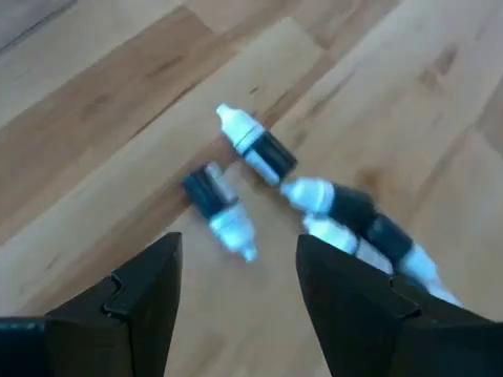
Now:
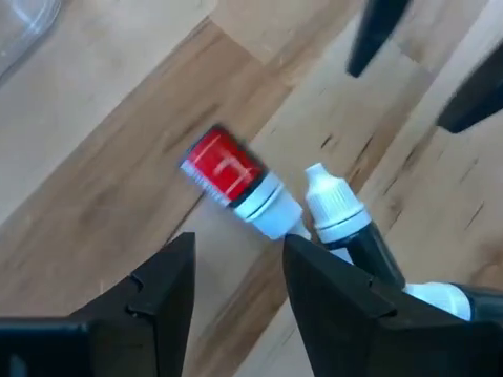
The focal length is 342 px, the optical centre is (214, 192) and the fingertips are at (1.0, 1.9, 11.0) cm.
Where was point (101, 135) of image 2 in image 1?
[103, 63]
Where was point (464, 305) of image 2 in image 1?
[330, 197]
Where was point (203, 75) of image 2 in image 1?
[176, 37]
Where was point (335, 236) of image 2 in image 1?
[245, 147]
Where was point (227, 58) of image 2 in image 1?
[194, 29]
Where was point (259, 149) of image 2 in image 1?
[208, 87]
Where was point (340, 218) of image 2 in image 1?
[243, 134]
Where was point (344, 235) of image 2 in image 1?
[249, 145]
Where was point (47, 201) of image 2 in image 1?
[65, 94]
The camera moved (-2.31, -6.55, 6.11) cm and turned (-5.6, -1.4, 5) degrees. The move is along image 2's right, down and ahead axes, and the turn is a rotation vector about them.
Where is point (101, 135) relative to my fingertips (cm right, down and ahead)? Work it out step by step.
Same point in image 1: (103, 63)
Lens distortion: small
With the camera's turn undone = (103, 63) rotated by (5.6, 1.4, -5) degrees = (95, 35)
Parallax in y = 35 - 135 = -100 px
Pixels from centre = 35 - 192 = -157 px
Depth = (focal length × move down - pixels from centre × move ahead) / parallax = (342 × (-6.55) - (-157) × 6.11) / (-100) = (-2240.1 - (-959.27)) / (-100) = -1280.83 / (-100) = 12.8 cm
Right of the camera = (x - centre x) × depth / focal length = (101 - 214) × 12.8 / 342 = -4.2 cm
Down from the camera = (y - centre y) × depth / focal length = (135 - 192) × 12.8 / 342 = -2.1 cm
From the fingertips = (right, down, depth) - fingertips = (-4.2, -2.1, 12.8) - (1.0, 1.9, 11.0) = (-5.2, -4.0, 1.8) cm
If I closed now, would that point be between the fingertips? no
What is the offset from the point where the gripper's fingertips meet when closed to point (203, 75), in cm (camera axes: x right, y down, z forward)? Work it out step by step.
Same point in image 1: (176, 37)
Lens distortion: small
With the camera's turn undone = (176, 37) rotated by (5.6, 1.4, -5) degrees = (167, -1)
Parallax in y = -1 - 75 = -76 px
Pixels from centre = -1 - 192 = -193 px
Depth = (focal length × move down - pixels from centre × move ahead) / parallax = (342 × (-6.55) - (-193) × 6.11) / (-76) = (-2240.1 - (-1179.23)) / (-76) = -1060.87 / (-76) = 14.0 cm
Right of the camera = (x - centre x) × depth / focal length = (203 - 214) × 14.0 / 342 = -0.5 cm
Down from the camera = (y - centre y) × depth / focal length = (75 - 192) × 14.0 / 342 = -4.8 cm
From the fingertips = (right, down, depth) - fingertips = (-0.5, -4.8, 14.0) - (1.0, 1.9, 11.0) = (-1.5, -6.7, 3.0) cm
If I closed now, would that point be between the fingertips? no
